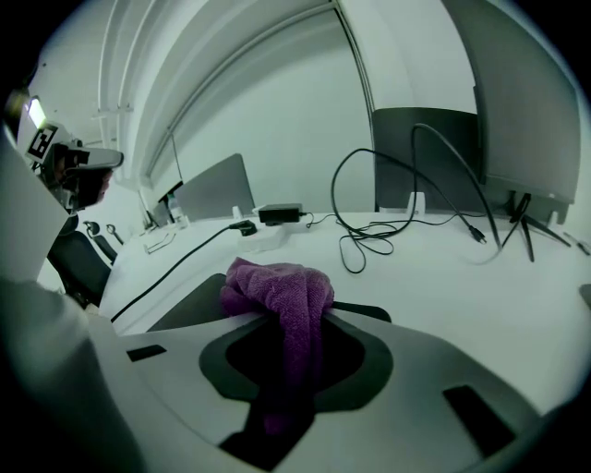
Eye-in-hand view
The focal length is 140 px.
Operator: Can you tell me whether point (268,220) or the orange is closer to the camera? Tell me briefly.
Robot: I can't answer that: there isn't an orange in the photo.
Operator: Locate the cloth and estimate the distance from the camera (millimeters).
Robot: (282,297), 92 mm
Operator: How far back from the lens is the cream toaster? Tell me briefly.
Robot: No cream toaster in view, so I can't say.
